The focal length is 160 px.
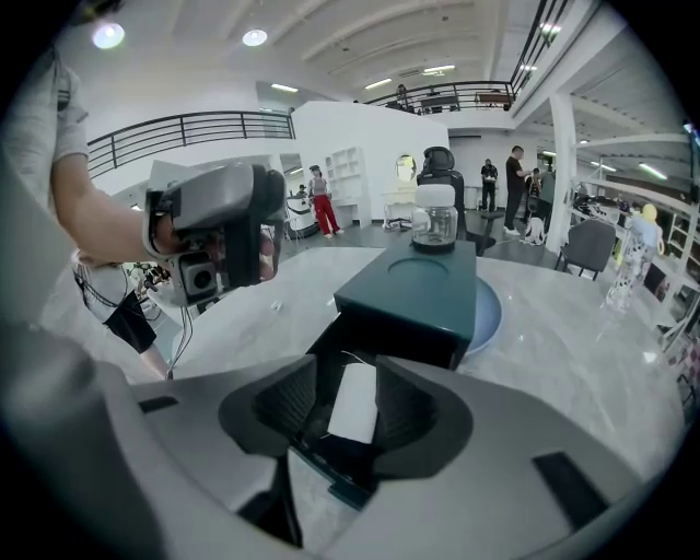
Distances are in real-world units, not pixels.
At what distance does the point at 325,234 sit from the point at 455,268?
3.708 metres

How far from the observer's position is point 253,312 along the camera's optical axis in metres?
0.369

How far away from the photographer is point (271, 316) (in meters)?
0.345

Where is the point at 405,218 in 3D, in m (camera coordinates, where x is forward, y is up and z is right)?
(3.524, 1.321, 1.254)

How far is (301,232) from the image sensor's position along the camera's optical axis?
154.20 inches

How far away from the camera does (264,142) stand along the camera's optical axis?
3.278 metres

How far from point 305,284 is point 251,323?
0.174 meters

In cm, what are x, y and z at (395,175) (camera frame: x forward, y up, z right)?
(333.9, 229.3, 103.2)

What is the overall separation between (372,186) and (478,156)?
11.103 feet

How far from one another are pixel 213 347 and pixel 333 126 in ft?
15.832

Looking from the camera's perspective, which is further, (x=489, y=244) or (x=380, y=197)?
(x=380, y=197)

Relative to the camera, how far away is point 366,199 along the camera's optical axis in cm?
383.5

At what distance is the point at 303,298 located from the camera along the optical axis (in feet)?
1.289

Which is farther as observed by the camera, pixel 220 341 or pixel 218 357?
pixel 220 341

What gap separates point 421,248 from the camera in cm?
26.5

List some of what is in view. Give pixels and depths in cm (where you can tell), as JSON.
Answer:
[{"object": "box", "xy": [421, 290], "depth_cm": 17.2}, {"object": "open drawer", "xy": [329, 345]}]

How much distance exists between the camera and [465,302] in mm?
145

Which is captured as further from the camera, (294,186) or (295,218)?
(294,186)
